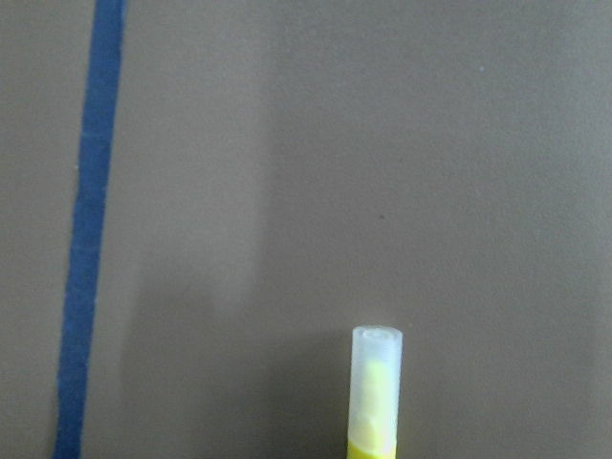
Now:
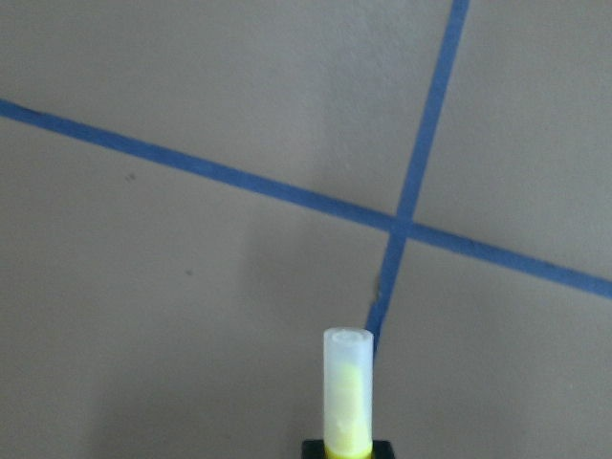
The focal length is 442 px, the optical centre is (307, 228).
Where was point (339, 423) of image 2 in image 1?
moved
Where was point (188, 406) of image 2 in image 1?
out of view
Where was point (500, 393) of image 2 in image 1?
[358, 107]
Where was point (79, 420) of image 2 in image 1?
out of view
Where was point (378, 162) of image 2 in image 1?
out of view
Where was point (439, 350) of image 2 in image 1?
[241, 46]
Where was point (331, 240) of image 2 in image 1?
out of view
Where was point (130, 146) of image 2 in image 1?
out of view
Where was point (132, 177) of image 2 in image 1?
out of view
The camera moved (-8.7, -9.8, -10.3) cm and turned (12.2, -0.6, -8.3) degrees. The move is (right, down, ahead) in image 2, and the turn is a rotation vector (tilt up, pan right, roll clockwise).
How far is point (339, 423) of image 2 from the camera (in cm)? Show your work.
Same point in image 1: it moved, so can't triangulate
Estimated depth ~ 13.5 cm
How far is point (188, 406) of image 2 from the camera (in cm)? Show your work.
Same point in image 1: out of view, so can't triangulate
Estimated depth ~ 24.5 cm
